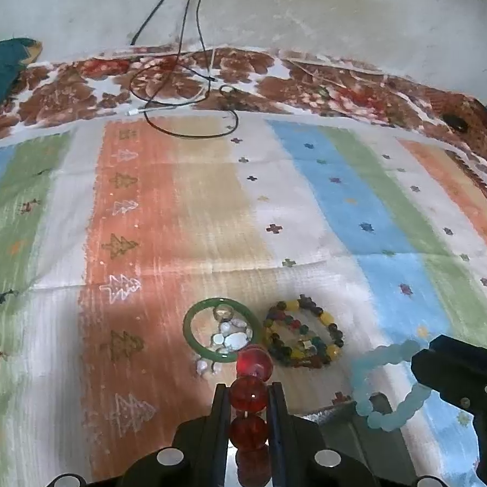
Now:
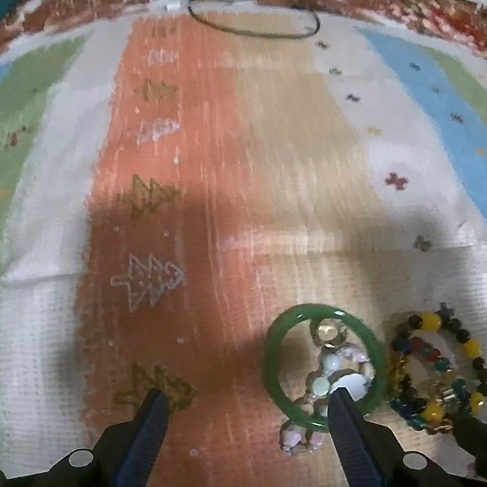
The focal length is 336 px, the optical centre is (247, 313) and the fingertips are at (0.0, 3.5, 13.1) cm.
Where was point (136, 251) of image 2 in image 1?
[113, 273]
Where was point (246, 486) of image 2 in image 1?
[174, 391]
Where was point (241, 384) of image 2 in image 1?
[172, 339]
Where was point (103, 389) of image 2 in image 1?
[93, 344]
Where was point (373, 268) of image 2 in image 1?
[253, 278]
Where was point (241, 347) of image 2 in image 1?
[172, 321]
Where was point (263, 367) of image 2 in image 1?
[185, 330]
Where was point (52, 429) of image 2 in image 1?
[59, 371]
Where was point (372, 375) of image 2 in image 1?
[251, 333]
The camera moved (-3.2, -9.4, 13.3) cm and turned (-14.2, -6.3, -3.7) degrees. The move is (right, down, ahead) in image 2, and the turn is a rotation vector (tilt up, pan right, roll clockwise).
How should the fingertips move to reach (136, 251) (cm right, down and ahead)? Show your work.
Match in image 1: (113, 273)
Lens distortion: small
Without the rotation = (113, 273) rotated by (14.2, 6.3, 3.7) degrees = (153, 179)
Shift in y = 179 - 251 = -72 px
Pixels from centre = 179 - 313 = -134 px
Depth = (focal length × move down - pixels from centre × move ahead) / shift = (336 × (-9.4) - (-134) × 13.3) / (-72) = (-3158.4 - (-1782.2)) / (-72) = -1376.2 / (-72) = 19.1 cm
Right of the camera ≈ -6.7 cm
Down from the camera ≈ -3.7 cm
Offset = (right, down, depth) - fingertips = (-6.7, -3.7, 19.1) - (0.0, 3.5, 13.1) = (-6.7, -7.2, 6.0) cm
Between the fingers? no
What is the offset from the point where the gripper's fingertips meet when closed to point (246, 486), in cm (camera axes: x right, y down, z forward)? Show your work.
Match in image 1: (174, 391)
Lens distortion: large, but it has little effect on this depth
Without the rotation = (174, 391) rotated by (14.2, 6.3, 3.7) degrees = (211, 302)
Shift in y = 302 - 486 = -184 px
Pixels from centre = 302 - 313 = -11 px
Depth = (focal length × move down - pixels from centre × move ahead) / shift = (336 × (-9.4) - (-11) × 13.3) / (-184) = (-3158.4 - (-146.3)) / (-184) = -3012.1 / (-184) = 16.4 cm
Right of the camera ≈ -0.1 cm
Down from the camera ≈ 9.4 cm
Offset = (right, down, depth) - fingertips = (-0.1, 9.4, 16.4) - (0.0, 3.5, 13.1) = (-0.1, 5.9, 3.3) cm
Between the fingers? no
